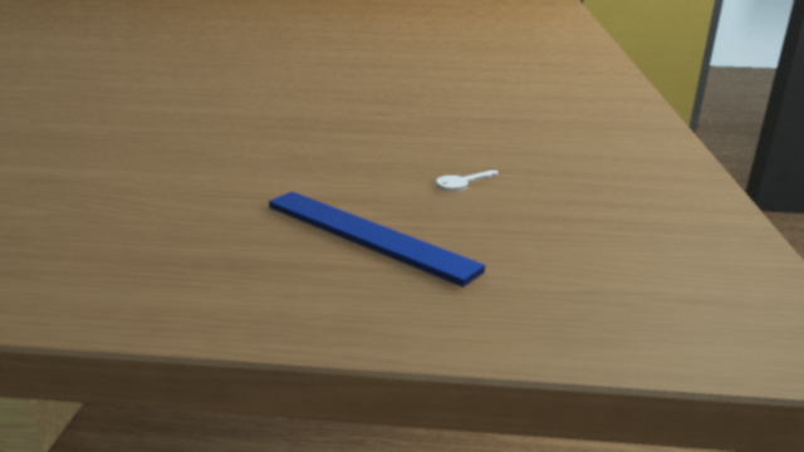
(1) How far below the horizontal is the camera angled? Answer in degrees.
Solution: 26 deg.
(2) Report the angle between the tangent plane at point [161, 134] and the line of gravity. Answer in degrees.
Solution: 90 deg.
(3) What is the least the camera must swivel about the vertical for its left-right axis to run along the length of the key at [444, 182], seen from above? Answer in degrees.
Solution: 32 deg.
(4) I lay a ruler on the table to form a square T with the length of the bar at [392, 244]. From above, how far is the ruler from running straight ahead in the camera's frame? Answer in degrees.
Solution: 39 deg.
